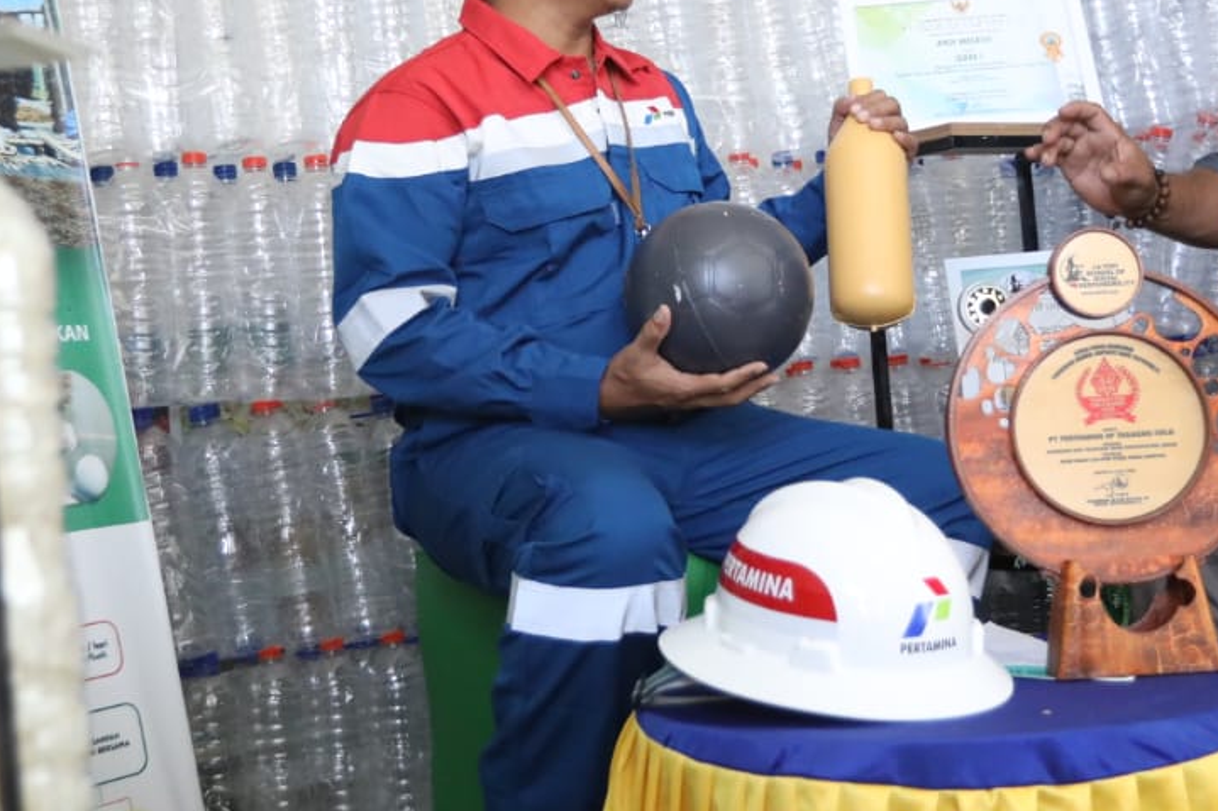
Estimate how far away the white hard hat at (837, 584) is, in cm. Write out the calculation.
Opposite edges: (665, 661), (999, 661)
Real size ≈ 33.6 cm
Size in pixels = 999 − 665 = 334 px
Focal length ≈ 1840 px
Distance from the camera = focal length × real size / size in pixels = 1840 × 33.6 / 334 = 185.1 cm
